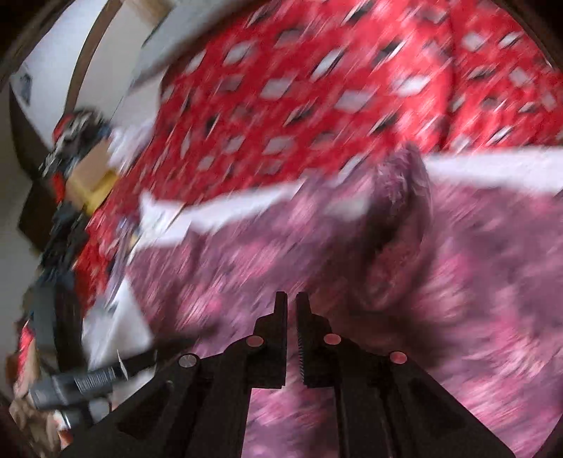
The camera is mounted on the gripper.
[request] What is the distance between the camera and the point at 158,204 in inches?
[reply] about 21.6 inches
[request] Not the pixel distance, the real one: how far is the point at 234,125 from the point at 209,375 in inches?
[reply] about 14.0 inches
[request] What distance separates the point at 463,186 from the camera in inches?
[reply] about 5.6 inches
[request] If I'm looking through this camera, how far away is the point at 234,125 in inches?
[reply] about 12.5 inches
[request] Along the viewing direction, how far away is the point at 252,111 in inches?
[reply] about 11.4 inches
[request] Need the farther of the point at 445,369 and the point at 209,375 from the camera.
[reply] the point at 445,369
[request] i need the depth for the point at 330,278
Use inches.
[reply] about 6.7 inches
